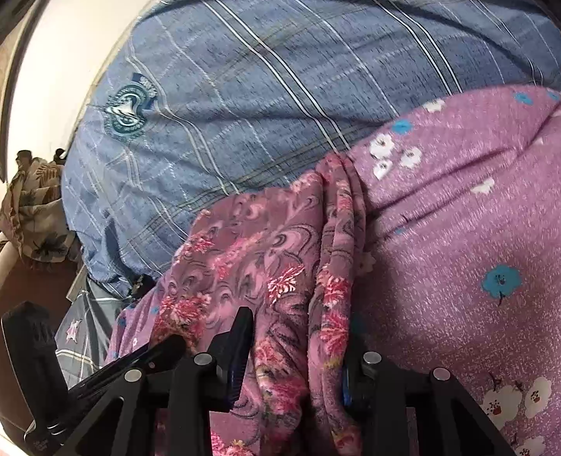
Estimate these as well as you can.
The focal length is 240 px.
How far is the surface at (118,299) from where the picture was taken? Its depth is about 49.1 cm.
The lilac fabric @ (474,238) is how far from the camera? About 11.1 cm from the camera.
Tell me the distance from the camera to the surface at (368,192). Maybe 18.5 cm.
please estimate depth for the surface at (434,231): I'd say 13.5 cm.
